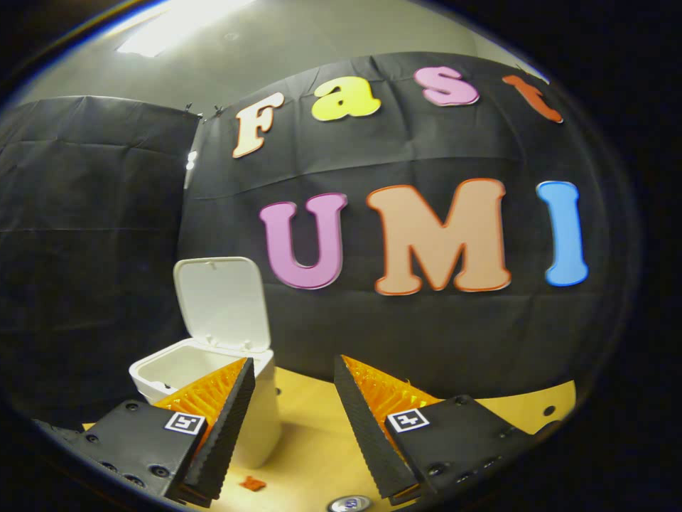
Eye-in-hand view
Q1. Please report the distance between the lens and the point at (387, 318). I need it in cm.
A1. 59.1 cm

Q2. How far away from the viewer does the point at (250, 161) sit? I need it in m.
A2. 0.799 m

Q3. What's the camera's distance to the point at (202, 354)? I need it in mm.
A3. 317 mm

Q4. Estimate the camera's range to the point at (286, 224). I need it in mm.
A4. 717 mm

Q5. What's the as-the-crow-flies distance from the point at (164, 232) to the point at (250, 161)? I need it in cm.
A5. 52.3 cm

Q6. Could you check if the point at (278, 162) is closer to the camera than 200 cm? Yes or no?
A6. yes

